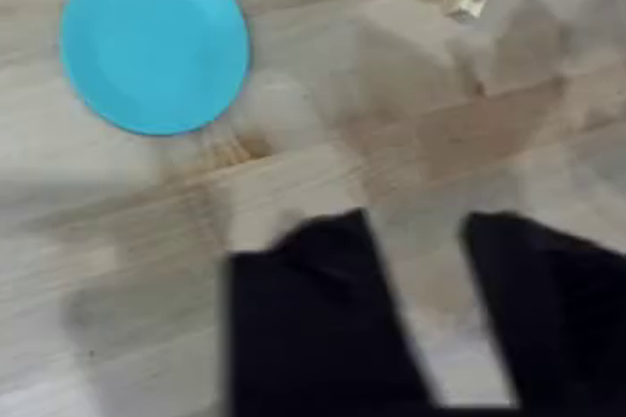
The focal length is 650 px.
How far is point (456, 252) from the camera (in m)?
0.449
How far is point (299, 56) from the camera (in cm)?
43.4
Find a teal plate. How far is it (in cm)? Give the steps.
Location: (153, 29)
Opposite edges: (62, 44), (249, 44)
Apparent size = 249 - 62 = 187 px
Real size ~ 11.4 cm
Distance from the camera = focal length * real size / apparent size = 650 * 11.4 / 187 = 39.6 cm
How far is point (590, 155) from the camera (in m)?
0.487
